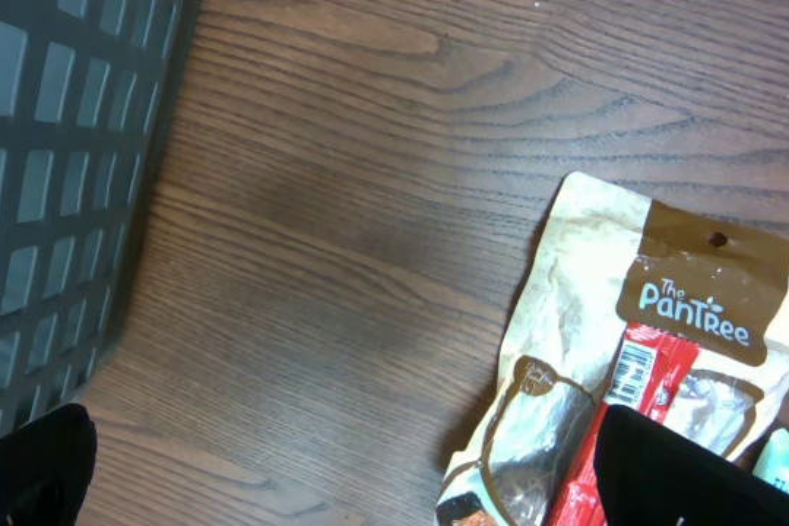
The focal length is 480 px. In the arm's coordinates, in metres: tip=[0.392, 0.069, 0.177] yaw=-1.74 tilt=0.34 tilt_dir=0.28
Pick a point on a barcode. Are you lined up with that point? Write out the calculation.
Barcode: at (636, 357)
Where the gripper would land: (385, 277)
Offset right in the image: about 0.124 m
Offset up in the image: about -0.029 m
Image right, in the arm's axes = (cos(yaw), sin(yaw)) = (cos(-1.74), sin(-1.74)) = (-0.168, -0.986)
Image up, in the arm's axes = (-sin(yaw), cos(yaw)) = (0.986, -0.168)
Move = offset right * image right + offset up * image up = 0.124 * (-0.168, -0.986) + (-0.029) * (0.986, -0.168) = (-0.049, -0.117) m
Target = tip + move = (0.392, 0.069) + (-0.049, -0.117) = (0.343, -0.048) m
Distance to move = sqrt((-0.049)^2 + (-0.117)^2) = 0.127 m
Lined up (within 0.02 m)? 0.127 >= 0.02, so no
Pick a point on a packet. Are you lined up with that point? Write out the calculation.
Packet: at (665, 272)
Where the gripper would land: (385, 277)
Offset right in the image: about 0.138 m
Offset up in the image: about 0.010 m
Image right, in the arm's axes = (cos(yaw), sin(yaw)) = (cos(-1.74), sin(-1.74)) = (-0.168, -0.986)
Image up, in the arm's axes = (-sin(yaw), cos(yaw)) = (0.986, -0.168)
Move = offset right * image right + offset up * image up = 0.138 * (-0.168, -0.986) + 0.010 * (0.986, -0.168) = (-0.013, -0.138) m
Target = tip + move = (0.392, 0.069) + (-0.013, -0.138) = (0.379, -0.069) m
Distance to move = sqrt((-0.013)^2 + (-0.138)^2) = 0.139 m
Lined up (within 0.02 m)? 0.139 >= 0.02, so no
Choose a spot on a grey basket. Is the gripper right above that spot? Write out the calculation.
Grey basket: at (19, 85)
Where the gripper would land: (385, 277)
Offset right in the image: about -0.101 m
Offset up in the image: about 0.078 m
Image right, in the arm's axes = (cos(yaw), sin(yaw)) = (cos(-1.74), sin(-1.74)) = (-0.168, -0.986)
Image up, in the arm's axes = (-sin(yaw), cos(yaw)) = (0.986, -0.168)
Move = offset right * image right + offset up * image up = -0.101 * (-0.168, -0.986) + 0.078 * (0.986, -0.168) = (0.094, 0.086) m
Target = tip + move = (0.392, 0.069) + (0.094, 0.086) = (0.486, 0.155) m
Distance to move = sqrt(0.094^2 + 0.086^2) = 0.127 m
Lined up (within 0.02 m)? 0.127 >= 0.02, so no
